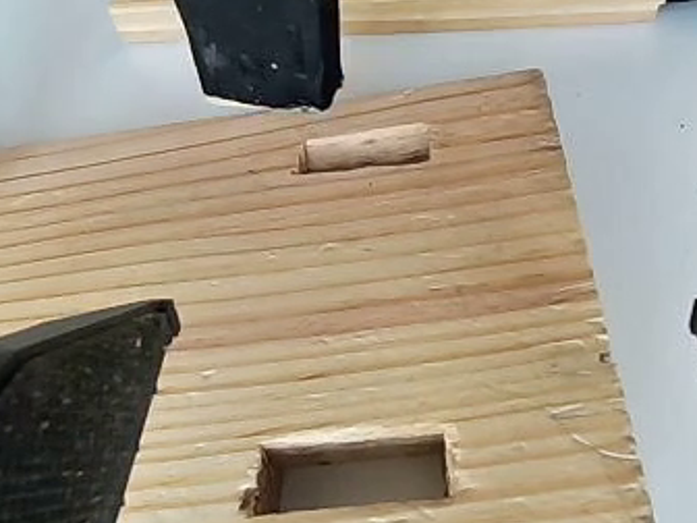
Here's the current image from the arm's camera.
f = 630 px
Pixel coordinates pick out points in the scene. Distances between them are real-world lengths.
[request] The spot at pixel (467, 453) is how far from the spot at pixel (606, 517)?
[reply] ~1.0 inches
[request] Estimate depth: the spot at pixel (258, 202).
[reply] ~6.9 inches
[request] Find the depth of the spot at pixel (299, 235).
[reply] ~6.4 inches
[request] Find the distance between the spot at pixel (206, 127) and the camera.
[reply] ~7.9 inches
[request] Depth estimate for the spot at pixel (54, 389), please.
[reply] ~2.8 inches
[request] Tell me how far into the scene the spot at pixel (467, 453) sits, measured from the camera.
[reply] ~4.6 inches
